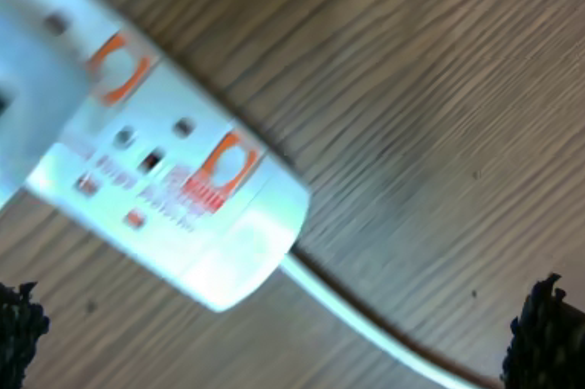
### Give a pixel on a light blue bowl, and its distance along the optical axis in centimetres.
no light blue bowl visible

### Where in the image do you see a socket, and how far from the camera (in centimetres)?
[162, 174], 18 cm

